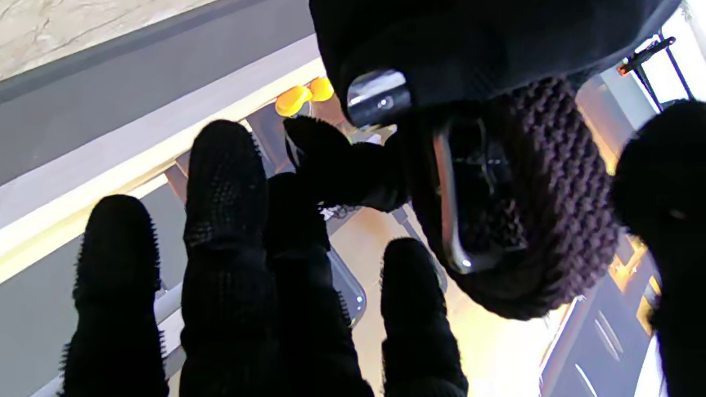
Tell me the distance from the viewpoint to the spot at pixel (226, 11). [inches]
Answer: The distance between the lens and the spot at pixel (226, 11) is 20.8 inches.
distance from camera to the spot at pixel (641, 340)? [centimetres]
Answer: The camera is separated from the spot at pixel (641, 340) by 81.6 centimetres.
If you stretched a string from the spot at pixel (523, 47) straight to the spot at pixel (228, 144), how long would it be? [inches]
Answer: As the crow flies, the spot at pixel (523, 47) to the spot at pixel (228, 144) is 2.7 inches.
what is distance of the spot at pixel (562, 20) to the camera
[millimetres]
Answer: Along the camera's viewing axis, the spot at pixel (562, 20) is 99 millimetres out.
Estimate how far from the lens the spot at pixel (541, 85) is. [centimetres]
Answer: The spot at pixel (541, 85) has a depth from the camera of 11.1 centimetres.
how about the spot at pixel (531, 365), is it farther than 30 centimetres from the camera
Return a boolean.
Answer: True
